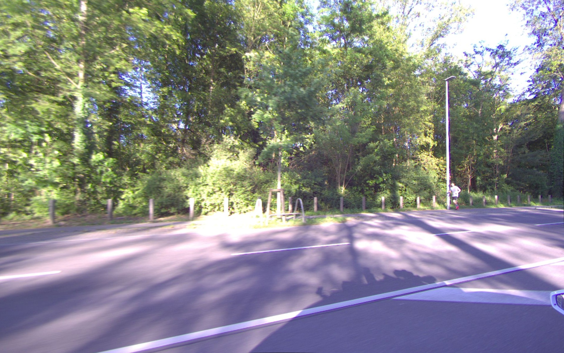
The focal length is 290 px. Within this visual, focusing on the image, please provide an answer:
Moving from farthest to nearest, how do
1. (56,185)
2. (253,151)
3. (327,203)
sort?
1. (327,203)
2. (253,151)
3. (56,185)

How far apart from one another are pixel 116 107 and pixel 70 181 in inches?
214

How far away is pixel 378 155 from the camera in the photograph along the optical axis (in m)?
19.8

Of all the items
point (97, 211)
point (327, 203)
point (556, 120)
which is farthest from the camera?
point (556, 120)

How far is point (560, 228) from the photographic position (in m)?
10.1

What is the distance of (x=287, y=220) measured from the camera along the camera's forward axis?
10.7 metres

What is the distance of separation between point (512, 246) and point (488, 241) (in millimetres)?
544

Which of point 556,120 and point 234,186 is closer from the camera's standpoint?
point 234,186

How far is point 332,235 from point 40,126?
12.2 meters

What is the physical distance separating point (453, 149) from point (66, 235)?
1396 inches

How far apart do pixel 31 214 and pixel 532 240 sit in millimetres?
16963

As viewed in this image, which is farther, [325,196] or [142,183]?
[325,196]

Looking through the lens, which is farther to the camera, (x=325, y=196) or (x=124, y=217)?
(x=325, y=196)

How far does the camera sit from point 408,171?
20.4 metres

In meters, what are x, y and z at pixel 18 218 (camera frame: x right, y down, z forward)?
(-10.11, 1.44, 10.99)

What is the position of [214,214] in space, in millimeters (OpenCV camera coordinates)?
(-3176, 1562, 13202)

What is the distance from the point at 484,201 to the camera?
23.4 meters

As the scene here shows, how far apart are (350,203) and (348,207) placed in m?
0.53

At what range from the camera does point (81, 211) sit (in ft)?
40.2

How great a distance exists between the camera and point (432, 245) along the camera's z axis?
698 cm

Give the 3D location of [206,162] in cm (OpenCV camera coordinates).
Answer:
(-456, -90, 1695)

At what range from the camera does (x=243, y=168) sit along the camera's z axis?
1498 cm

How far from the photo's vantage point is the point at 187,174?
1419 centimetres
